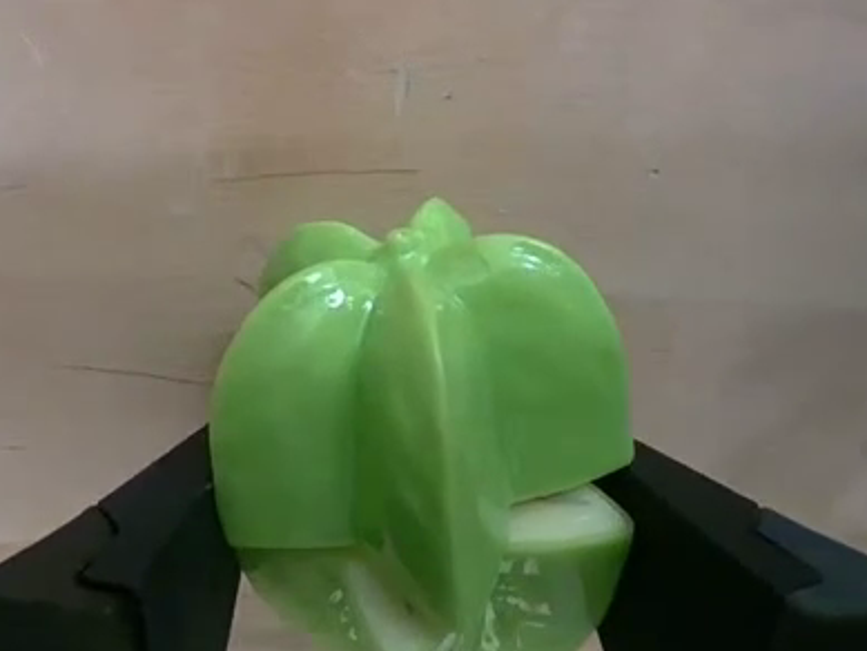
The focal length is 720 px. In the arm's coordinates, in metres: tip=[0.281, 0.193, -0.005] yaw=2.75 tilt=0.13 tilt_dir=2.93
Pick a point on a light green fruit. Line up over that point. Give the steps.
Light green fruit: pixel (420, 455)
Going straight down, the gripper lands at: (419, 454)
Error right in the picture ≈ -0.007 m
Error up in the picture ≈ 0.017 m
Picture right, in the arm's axes = (cos(yaw), sin(yaw)) = (cos(2.75), sin(2.75)) = (-0.924, 0.382)
Picture up, in the arm's axes = (-sin(yaw), cos(yaw)) = (-0.382, -0.924)
Move = error right * picture right + error up * picture up = -0.007 * (-0.924, 0.382) + 0.017 * (-0.382, -0.924) = (0.000, -0.018) m
Goal = tip + move = (0.281, 0.193) + (0.000, -0.018) = (0.281, 0.175) m
Length of the move = sqrt(0.000^2 + (-0.018)^2) = 0.018 m
Lined up before the move (within 0.02 m)? 0.018 < 0.02, so yes
